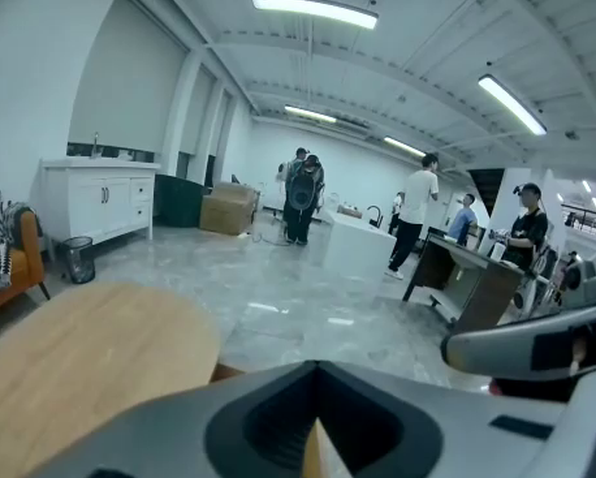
Input: the camera and the spot at pixel (314, 274) less than 9 ft apart? True or false?
Output: true
Input: Range to the spot at pixel (496, 298) in feet?
Output: 3.2
Input: Please report the distance between the lens and the spot at pixel (147, 227). I need it in feet.
Output: 6.3
Input: How far does the camera sit from the spot at pixel (361, 267) in feet?
Output: 7.1
Input: Which has the larger depth value, the spot at pixel (457, 111) or the spot at pixel (147, 310)?
Output: spot at pixel (457, 111)
